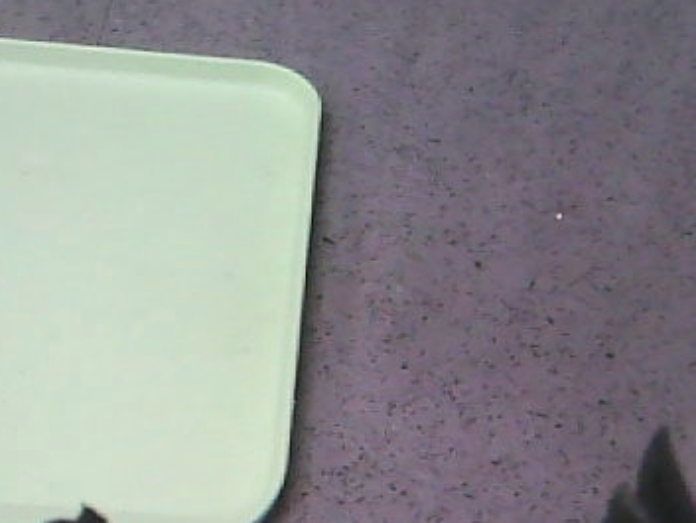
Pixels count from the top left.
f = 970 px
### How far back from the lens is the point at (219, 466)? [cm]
33.2 cm

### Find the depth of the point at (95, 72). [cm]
48.0 cm

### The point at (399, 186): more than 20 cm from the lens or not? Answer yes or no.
Yes

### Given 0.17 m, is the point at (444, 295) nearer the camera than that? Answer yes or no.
No

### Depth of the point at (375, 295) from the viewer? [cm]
39.6 cm

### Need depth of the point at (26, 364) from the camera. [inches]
14.0 in

